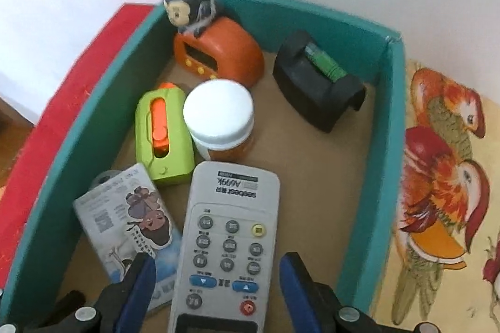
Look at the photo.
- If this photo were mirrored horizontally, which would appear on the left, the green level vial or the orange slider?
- the green level vial
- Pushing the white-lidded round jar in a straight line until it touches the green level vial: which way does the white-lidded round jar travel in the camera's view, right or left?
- right
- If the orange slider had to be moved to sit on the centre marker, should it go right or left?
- right
